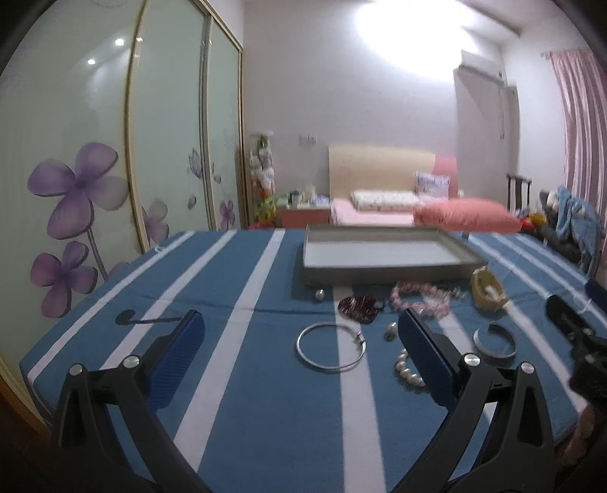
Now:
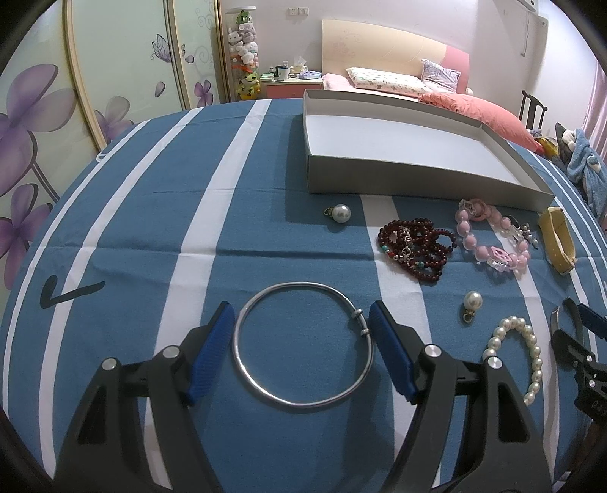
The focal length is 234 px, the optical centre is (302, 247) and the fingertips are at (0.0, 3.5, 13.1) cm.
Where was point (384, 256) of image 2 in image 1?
[340, 313]
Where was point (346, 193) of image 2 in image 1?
[324, 285]
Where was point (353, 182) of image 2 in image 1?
[328, 279]
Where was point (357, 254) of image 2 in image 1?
[326, 312]
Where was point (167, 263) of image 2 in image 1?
[225, 313]
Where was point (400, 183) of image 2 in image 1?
[355, 277]
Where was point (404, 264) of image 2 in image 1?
[351, 316]
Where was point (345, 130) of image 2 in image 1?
[332, 251]
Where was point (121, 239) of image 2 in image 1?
[193, 299]
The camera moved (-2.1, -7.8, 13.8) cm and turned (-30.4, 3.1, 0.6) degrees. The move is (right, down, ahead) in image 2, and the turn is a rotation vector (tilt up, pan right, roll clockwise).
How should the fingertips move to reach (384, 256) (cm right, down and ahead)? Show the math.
Match in image 1: (340, 313)
Lens distortion: too large to triangulate
Depth by eye ≈ 14.5 cm
Right of the camera ≈ 5.3 cm
Down from the camera ≈ 0.6 cm
From the fingertips = (right, down, depth) − fingertips = (5.3, 0.6, 14.5) − (0.0, 3.5, 13.1) = (5.3, -2.9, 1.4) cm
Between the fingers? no
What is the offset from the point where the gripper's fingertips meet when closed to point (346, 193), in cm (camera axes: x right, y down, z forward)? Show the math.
Match in image 1: (324, 285)
Lens distortion: too large to triangulate
Depth by eye ≈ 18.2 cm
Right of the camera = (x − centre x) × depth ÷ focal length = (346 − 302) × 18.2 ÷ 234 = 3.4 cm
Down from the camera = (y − centre y) × depth ÷ focal length = (193 − 247) × 18.2 ÷ 234 = -4.2 cm
From the fingertips = (right, down, depth) − fingertips = (3.4, -4.2, 18.2) − (0.0, 3.5, 13.1) = (3.4, -7.7, 5.1) cm
Between the fingers? no
